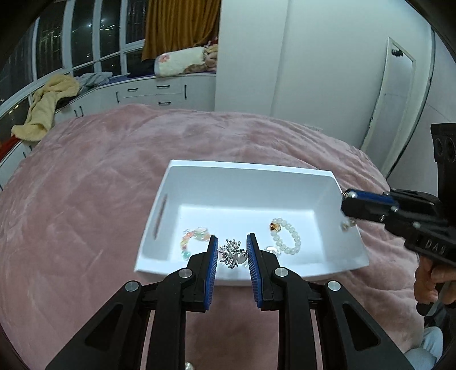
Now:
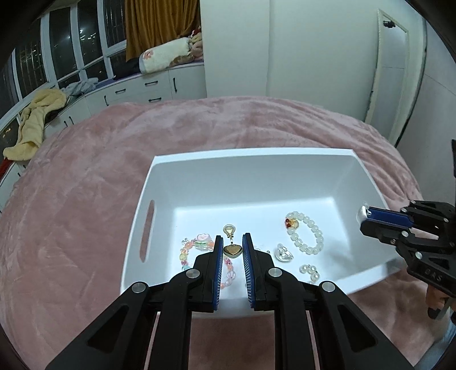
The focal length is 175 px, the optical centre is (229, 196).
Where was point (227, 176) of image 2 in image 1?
[227, 183]
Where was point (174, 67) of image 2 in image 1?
[187, 75]
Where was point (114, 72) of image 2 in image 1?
[129, 70]
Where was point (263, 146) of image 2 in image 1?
[259, 162]
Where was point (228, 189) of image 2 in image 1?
[226, 193]
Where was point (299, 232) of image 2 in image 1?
[281, 234]
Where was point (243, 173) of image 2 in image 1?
[240, 182]
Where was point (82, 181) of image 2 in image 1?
[97, 171]
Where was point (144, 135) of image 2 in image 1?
[157, 138]
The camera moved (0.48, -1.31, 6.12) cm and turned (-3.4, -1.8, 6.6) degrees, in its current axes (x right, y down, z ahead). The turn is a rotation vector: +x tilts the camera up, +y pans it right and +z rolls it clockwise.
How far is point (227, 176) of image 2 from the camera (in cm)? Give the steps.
Match in image 1: (227, 183)
Lens distortion: small
Without the rotation = (227, 183) rotated by (3.4, 1.8, -6.6) degrees = (230, 173)
Parallax in x = 230 - 227 = 3 px, too small to triangulate
Depth ~ 23.3 cm
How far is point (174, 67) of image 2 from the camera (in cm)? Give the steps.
Match in image 1: (187, 75)
Lens distortion: too large to triangulate
Depth ~ 107.4 cm
